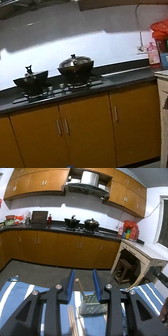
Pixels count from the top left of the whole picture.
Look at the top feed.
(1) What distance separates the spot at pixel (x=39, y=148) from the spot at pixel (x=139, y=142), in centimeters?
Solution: 82.9 centimeters
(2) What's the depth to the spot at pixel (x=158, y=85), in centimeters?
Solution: 133.3 centimeters
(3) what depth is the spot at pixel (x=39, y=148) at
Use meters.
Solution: 1.342 meters
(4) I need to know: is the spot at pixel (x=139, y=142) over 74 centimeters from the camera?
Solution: Yes
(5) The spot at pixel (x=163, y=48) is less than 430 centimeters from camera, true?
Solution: Yes
